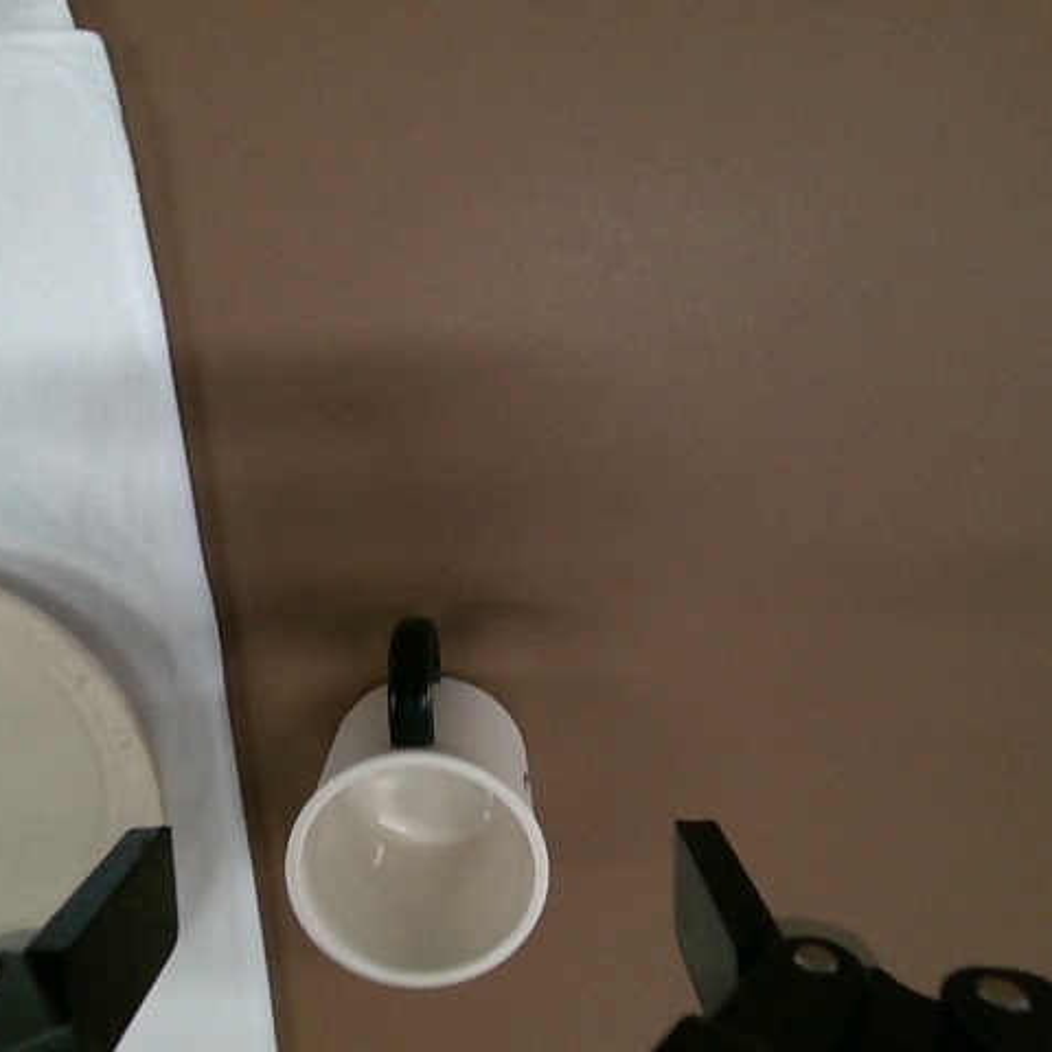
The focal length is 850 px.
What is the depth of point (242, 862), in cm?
39.0
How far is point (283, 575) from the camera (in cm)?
36.2
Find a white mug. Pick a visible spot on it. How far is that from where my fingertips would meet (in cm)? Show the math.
Where the fingertips would meet: pixel (425, 838), depth: about 16.4 cm
White mug: pixel (419, 853), depth: about 38.7 cm
Forward = object depth - fingertip depth = 38.7 - 16.4 = 22.3 cm
Right of the fingertips: about -1.7 cm
Down from the fingertips: about 8.9 cm
Straight-line distance = sqrt(forward^2 + right^2 + down^2) = sqrt(22.3^2 + (-1.7)^2 + 8.9^2) = 24.1 cm
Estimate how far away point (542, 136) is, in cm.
32.1
